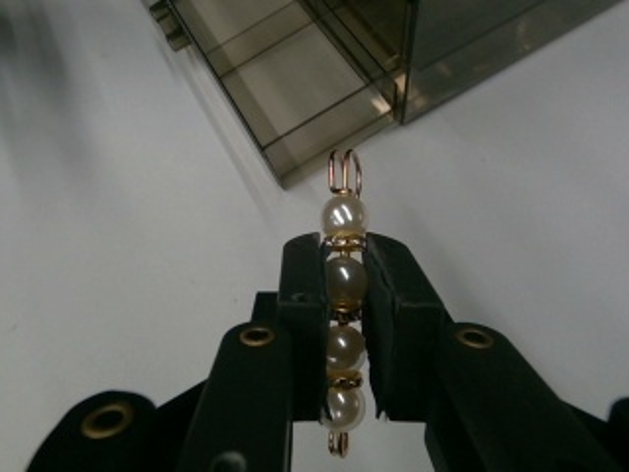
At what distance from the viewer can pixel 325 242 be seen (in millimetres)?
90

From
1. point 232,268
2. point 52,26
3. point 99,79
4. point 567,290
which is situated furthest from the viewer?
point 52,26

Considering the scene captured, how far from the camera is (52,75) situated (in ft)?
0.820

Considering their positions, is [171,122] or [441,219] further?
[171,122]

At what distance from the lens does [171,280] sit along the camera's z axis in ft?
0.629

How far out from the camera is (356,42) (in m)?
0.212

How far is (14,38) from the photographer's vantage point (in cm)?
26.7

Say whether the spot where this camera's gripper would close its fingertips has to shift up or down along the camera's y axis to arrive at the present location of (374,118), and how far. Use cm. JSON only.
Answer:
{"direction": "up", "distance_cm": 5.9}

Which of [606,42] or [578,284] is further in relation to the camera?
[606,42]

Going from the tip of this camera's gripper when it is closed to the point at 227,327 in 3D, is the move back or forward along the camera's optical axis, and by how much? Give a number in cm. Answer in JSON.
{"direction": "forward", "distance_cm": 6.8}

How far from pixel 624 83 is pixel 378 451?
0.190 metres

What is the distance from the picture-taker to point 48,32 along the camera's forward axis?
0.265 meters

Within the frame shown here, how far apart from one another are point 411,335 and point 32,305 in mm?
197

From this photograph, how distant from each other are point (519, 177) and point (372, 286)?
0.434 feet

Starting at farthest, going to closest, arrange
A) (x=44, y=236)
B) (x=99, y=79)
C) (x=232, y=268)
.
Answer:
(x=99, y=79) > (x=44, y=236) > (x=232, y=268)

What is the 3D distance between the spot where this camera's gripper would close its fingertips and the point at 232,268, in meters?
0.087

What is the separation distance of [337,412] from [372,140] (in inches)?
5.71

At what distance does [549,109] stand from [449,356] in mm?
174

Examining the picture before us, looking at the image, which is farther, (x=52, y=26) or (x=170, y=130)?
(x=52, y=26)

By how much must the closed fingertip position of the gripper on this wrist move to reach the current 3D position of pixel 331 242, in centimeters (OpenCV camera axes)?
(-0.1, -0.5, -2.4)

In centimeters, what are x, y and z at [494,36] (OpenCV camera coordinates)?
(7.5, -8.3, 18.0)

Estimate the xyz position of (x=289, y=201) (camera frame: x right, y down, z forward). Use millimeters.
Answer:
(-11, -16, 197)

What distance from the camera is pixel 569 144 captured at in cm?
18.8

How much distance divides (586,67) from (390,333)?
0.641 feet

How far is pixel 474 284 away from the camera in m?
0.172

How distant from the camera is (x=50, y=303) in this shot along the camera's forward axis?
0.196m

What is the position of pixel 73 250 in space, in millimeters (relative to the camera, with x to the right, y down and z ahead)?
(-118, 7, 204)
